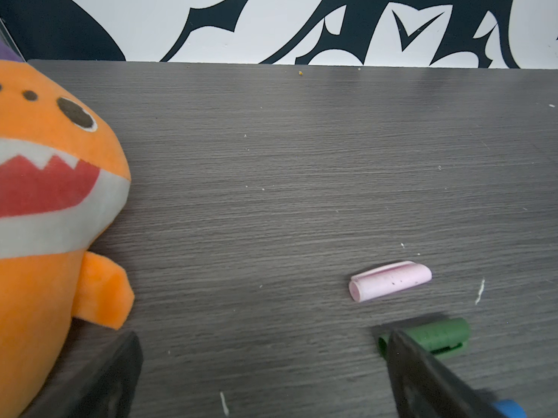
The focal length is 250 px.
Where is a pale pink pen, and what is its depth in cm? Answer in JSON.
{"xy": [395, 277], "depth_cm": 17.5}
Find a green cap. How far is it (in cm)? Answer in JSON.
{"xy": [441, 337], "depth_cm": 15.4}
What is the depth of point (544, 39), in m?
0.44
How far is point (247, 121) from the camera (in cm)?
29.3
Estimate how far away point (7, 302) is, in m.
0.11
